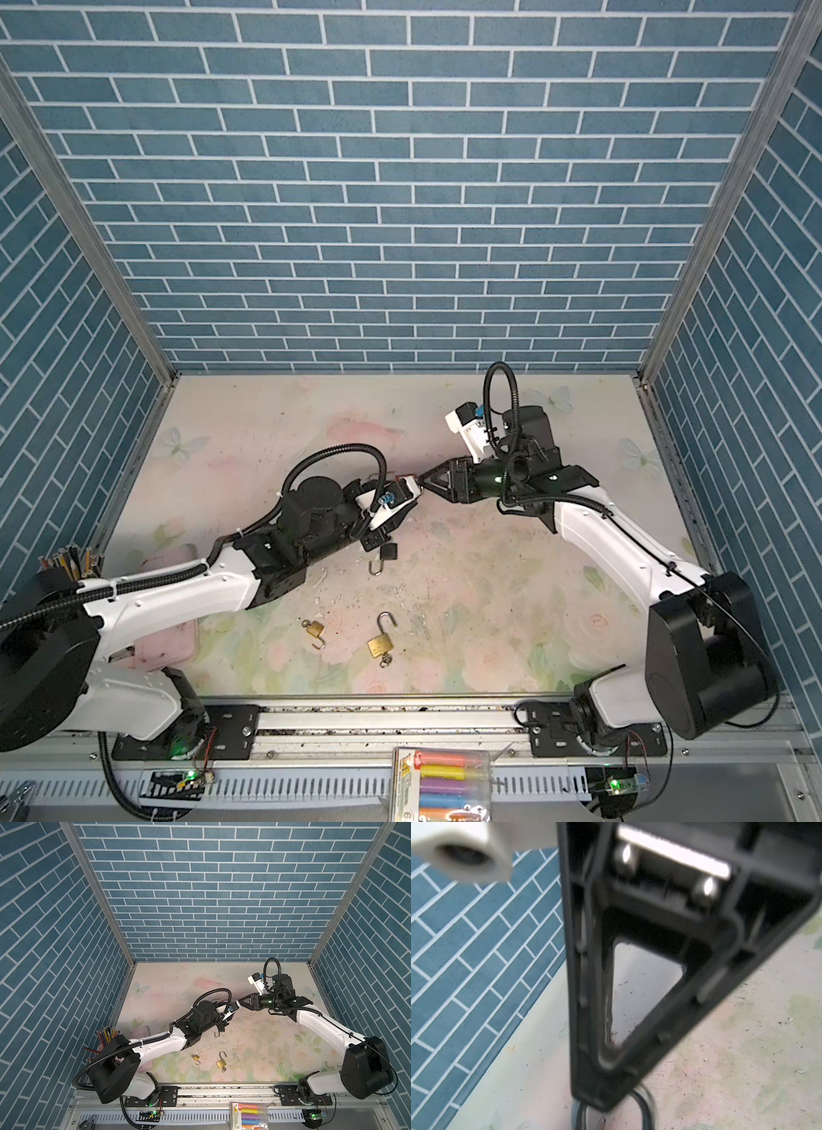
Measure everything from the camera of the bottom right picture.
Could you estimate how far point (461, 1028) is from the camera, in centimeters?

approximately 47.5 centimeters

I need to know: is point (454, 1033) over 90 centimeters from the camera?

no

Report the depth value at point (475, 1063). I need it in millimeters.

approximately 492 millimeters

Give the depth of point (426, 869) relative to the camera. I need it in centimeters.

approximately 44.9 centimeters

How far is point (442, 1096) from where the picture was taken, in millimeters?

approximately 443 millimeters

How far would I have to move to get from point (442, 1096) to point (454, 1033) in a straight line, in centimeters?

approximately 11.6 centimeters

